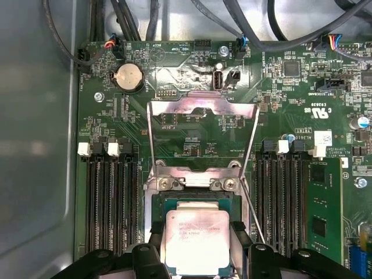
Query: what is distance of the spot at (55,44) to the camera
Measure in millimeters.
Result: Somewhere near 149 mm.
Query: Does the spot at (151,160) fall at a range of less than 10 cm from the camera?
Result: No.
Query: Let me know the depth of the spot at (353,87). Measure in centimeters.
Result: It's about 17.2 cm away.
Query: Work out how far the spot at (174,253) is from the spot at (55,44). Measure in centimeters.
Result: roughly 15.9 cm
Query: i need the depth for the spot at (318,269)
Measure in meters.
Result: I'd say 0.095 m.
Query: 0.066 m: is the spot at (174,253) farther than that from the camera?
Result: Yes.
